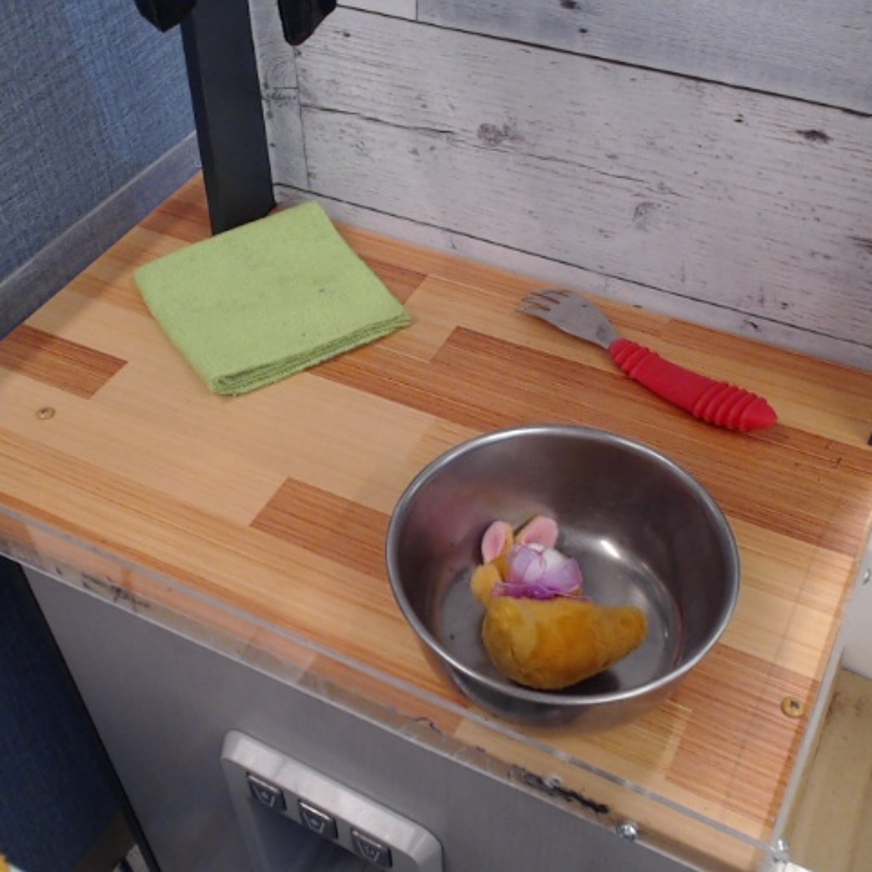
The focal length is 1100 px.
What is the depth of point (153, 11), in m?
0.405
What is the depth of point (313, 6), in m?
0.397
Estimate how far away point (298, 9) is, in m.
0.383
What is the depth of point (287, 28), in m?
0.390
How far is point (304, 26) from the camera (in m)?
0.388
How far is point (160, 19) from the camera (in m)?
0.409
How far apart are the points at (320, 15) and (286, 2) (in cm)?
2.4
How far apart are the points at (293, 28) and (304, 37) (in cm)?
0.5
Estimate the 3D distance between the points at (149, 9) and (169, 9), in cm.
1.0
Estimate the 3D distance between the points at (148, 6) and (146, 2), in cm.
0.1
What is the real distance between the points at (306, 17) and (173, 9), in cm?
6.3
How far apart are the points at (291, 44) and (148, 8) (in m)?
0.057
